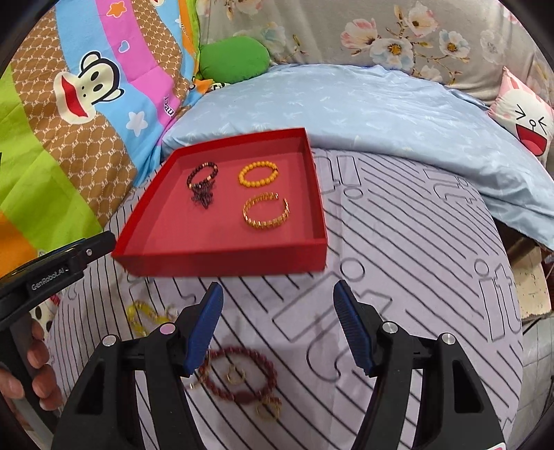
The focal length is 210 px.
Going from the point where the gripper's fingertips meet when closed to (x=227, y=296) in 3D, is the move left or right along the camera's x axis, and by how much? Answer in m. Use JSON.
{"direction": "left", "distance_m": 0.051}

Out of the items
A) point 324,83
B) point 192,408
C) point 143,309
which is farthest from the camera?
point 324,83

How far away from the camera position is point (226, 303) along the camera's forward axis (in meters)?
0.199

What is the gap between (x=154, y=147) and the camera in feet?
1.416

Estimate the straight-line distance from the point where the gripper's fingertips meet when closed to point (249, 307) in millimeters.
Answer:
78

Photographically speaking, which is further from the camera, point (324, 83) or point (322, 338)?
point (324, 83)

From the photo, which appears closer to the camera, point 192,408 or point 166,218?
point 192,408

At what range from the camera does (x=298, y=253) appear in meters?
0.179

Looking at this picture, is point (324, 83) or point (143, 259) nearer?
point (143, 259)

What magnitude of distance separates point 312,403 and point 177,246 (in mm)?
233

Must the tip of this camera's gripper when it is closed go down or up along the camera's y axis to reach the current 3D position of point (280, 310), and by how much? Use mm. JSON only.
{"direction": "down", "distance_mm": 34}

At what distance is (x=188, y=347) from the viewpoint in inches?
2.72

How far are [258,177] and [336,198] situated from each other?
0.124 m

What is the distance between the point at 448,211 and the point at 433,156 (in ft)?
0.416

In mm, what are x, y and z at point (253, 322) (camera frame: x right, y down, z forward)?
(-23, 81, 184)

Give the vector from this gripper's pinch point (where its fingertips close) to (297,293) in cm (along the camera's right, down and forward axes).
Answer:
(1.7, 2.0, 6.7)

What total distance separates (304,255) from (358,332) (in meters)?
0.105

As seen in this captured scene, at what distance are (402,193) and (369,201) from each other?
0.060 meters

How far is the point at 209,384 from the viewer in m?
0.146

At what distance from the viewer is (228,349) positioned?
0.168 m

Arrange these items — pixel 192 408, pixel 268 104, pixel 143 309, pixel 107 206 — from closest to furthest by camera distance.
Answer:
pixel 192 408 < pixel 143 309 < pixel 107 206 < pixel 268 104

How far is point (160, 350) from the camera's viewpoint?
0.061 metres

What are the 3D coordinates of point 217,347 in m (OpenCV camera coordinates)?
(-0.055, 0.104, 0.171)

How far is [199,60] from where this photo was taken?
66.9 cm

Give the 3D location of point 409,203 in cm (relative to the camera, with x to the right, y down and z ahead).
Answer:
(17.7, -4.0, 25.0)

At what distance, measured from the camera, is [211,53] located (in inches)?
26.56

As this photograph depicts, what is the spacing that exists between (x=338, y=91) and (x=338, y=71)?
1.230 ft
